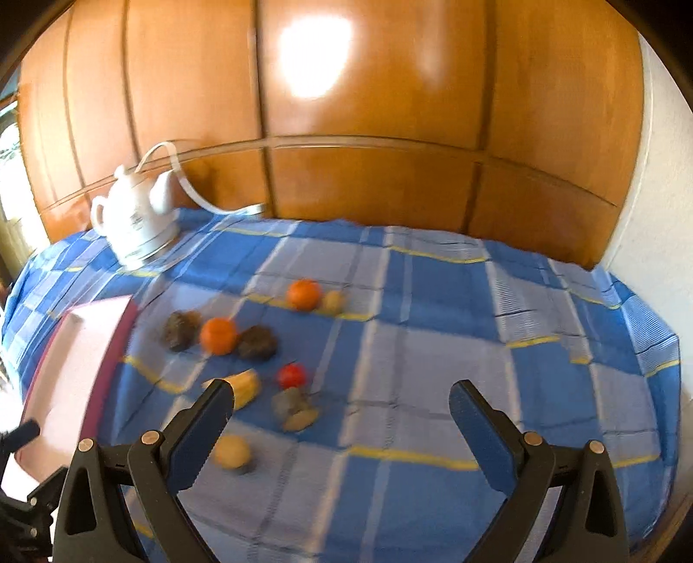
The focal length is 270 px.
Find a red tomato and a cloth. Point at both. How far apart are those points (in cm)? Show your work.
Red tomato: pixel (292, 376), depth: about 24.2 cm
Cloth: pixel (561, 348), depth: about 24.7 cm
Difference across the image: about 32.5 cm
Depth difference = 24.7 - 24.2 = 0.5 cm
Distance = sqrt(difference across the image^2 + depth difference^2) = sqrt(32.5^2 + 0.5^2) = 32.5 cm
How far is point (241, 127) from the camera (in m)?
0.401
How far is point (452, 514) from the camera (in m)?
0.151
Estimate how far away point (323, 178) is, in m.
0.457
